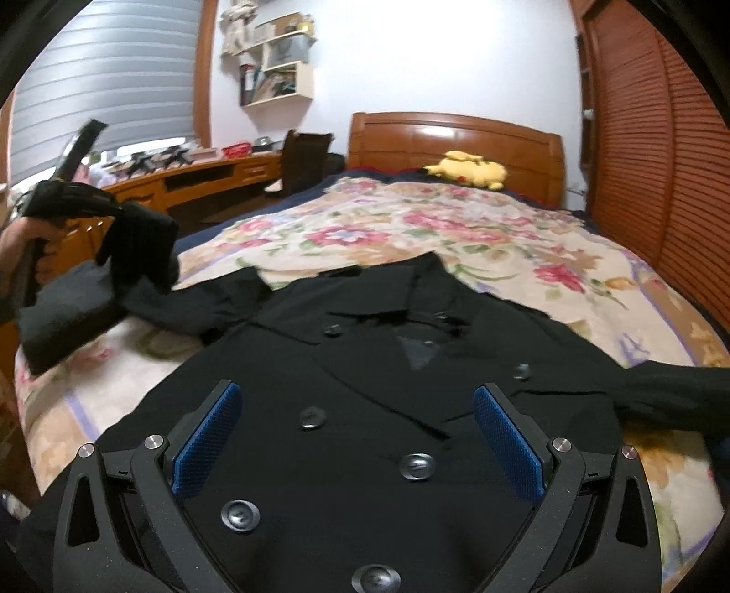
[request] Looking at this photo, what's the depth of the black double-breasted coat at (366, 387)?
[reply] The depth is 25.2cm.
[request] More than 300cm between the camera and the yellow plush toy at (466, 169)? Return a boolean.
[reply] False
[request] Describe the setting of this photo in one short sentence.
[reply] It is a bedroom with a coat spread out on a patterned bed.
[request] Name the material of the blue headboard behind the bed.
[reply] The headboard isn't blue; it's brown and looks wooden.
[request] What's the 3D distance the spot at pixel (347, 190) to the headboard at (457, 137)?
[reply] About 83.7cm apart.
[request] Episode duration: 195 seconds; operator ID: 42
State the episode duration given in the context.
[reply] The episode duration is 195 seconds.
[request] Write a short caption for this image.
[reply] Gripper facing a dark coat on a bed
